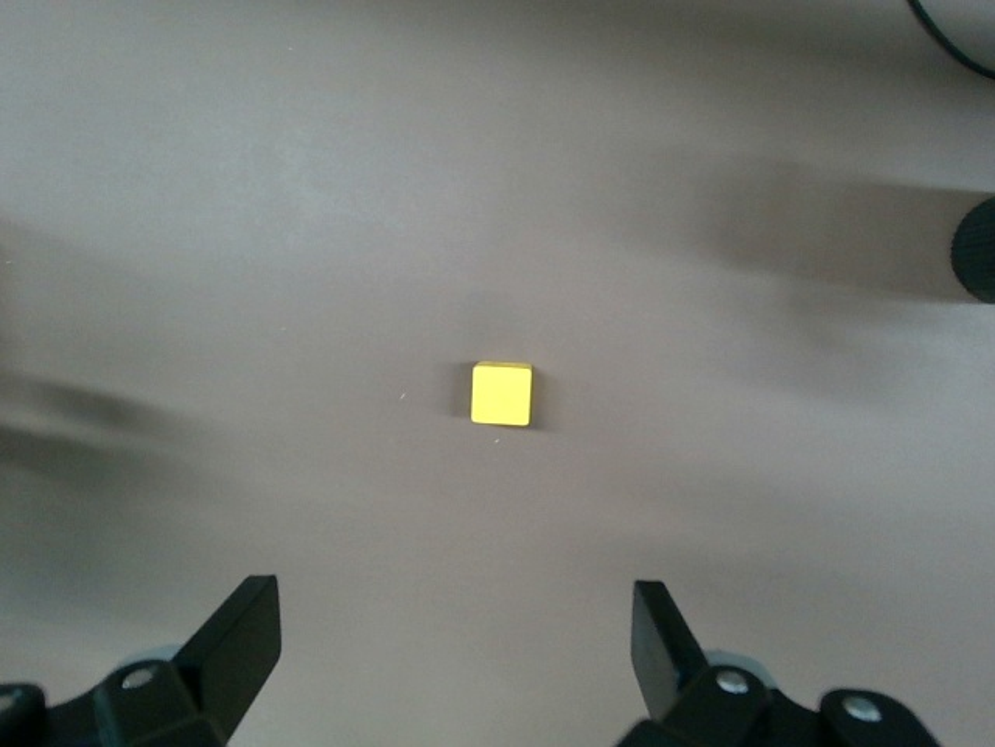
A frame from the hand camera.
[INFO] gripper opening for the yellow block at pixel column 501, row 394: 5 centimeters
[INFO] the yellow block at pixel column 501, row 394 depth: 52 centimeters
